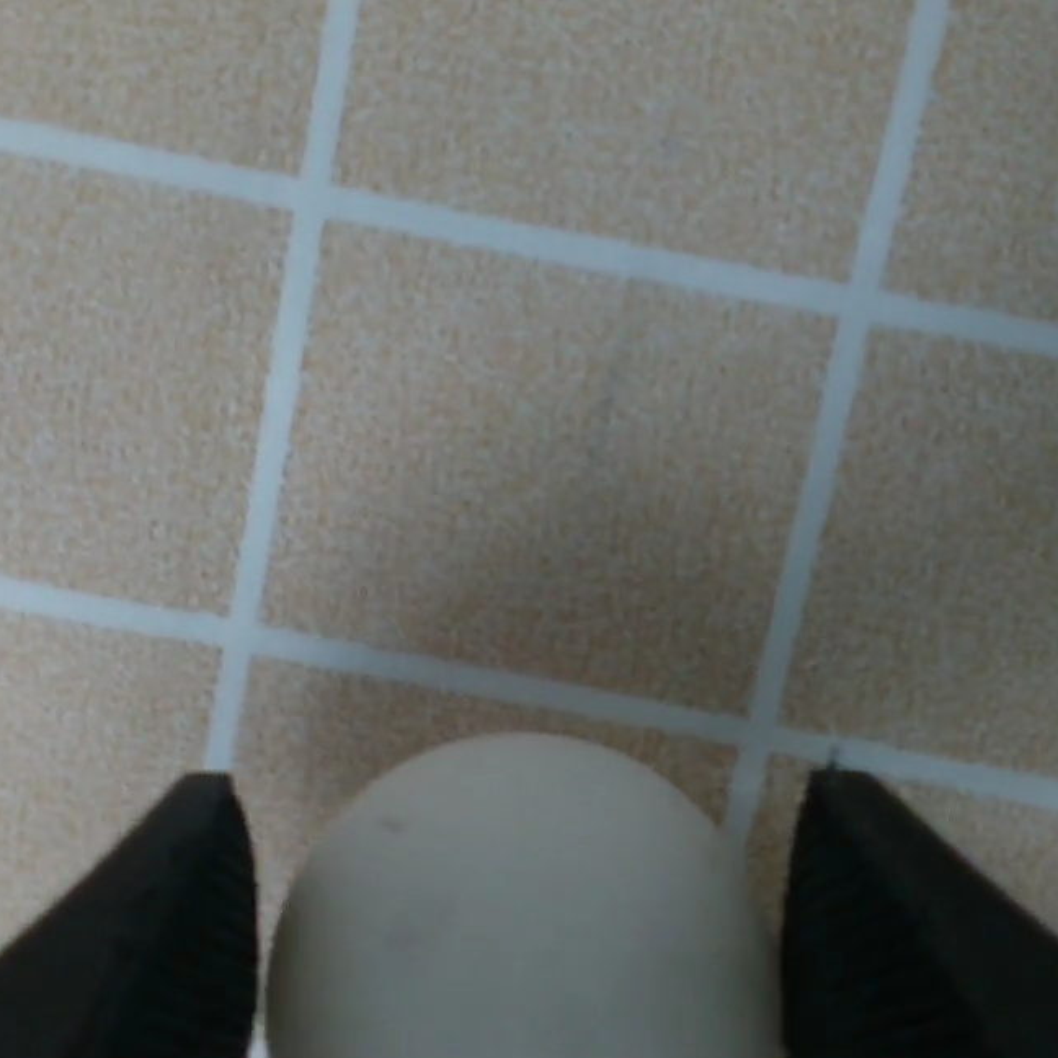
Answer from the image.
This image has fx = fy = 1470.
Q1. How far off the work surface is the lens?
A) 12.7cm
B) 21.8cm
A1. A) 12.7cm

